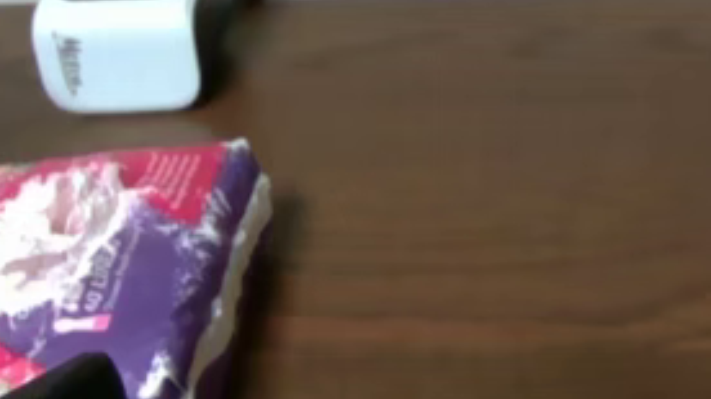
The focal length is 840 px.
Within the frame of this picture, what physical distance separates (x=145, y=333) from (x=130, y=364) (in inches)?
0.41

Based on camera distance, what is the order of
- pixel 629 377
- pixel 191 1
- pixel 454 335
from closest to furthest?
pixel 629 377 < pixel 454 335 < pixel 191 1

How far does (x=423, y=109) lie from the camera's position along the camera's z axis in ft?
1.543

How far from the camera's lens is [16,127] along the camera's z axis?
0.509 m

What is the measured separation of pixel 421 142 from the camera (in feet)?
1.454

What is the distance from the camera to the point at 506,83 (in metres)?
0.484

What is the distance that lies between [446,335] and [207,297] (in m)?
0.092

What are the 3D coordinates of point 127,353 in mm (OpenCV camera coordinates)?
(-65, 45, 271)

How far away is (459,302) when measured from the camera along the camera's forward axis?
0.344 m

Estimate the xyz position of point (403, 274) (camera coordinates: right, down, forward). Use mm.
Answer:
(22, 31, 362)

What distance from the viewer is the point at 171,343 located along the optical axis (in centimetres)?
27.5

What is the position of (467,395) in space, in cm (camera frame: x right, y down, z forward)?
(4.1, 7.0, 30.6)

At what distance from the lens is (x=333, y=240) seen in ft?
1.270

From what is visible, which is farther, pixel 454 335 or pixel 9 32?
pixel 9 32

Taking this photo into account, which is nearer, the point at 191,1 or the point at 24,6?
the point at 191,1

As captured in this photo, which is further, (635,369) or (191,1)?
(191,1)

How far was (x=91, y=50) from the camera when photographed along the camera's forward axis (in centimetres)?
48.3

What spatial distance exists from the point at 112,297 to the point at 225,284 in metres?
0.039

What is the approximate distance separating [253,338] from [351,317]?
0.124 feet

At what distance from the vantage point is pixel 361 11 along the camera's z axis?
0.591 meters

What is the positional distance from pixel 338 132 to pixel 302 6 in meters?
0.180

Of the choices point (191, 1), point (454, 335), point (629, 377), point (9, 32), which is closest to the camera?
point (629, 377)

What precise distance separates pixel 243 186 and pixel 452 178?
116mm
